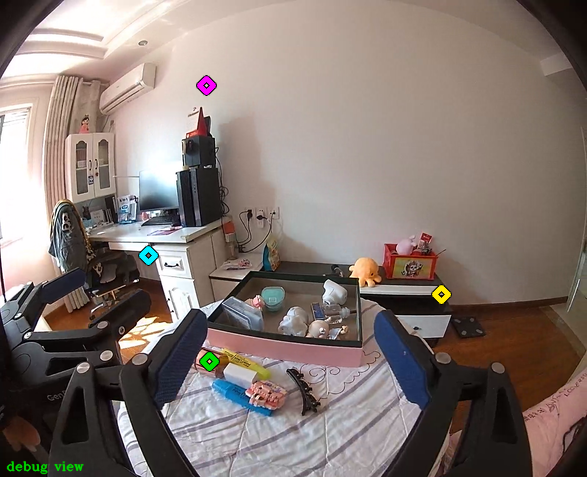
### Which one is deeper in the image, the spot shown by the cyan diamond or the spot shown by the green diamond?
Out of the spot shown by the green diamond and the spot shown by the cyan diamond, the one further from the camera is the spot shown by the cyan diamond.

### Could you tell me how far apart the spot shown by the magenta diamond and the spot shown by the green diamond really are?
The direct distance between the spot shown by the magenta diamond and the spot shown by the green diamond works out to 1.875 meters.

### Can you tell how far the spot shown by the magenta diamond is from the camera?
The camera sees the spot shown by the magenta diamond at a depth of 1.338 meters.

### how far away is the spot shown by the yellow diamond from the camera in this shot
The spot shown by the yellow diamond is at a depth of 1.063 meters.

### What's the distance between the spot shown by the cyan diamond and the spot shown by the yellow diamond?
The Euclidean distance from the spot shown by the cyan diamond to the spot shown by the yellow diamond measures 2.504 meters.

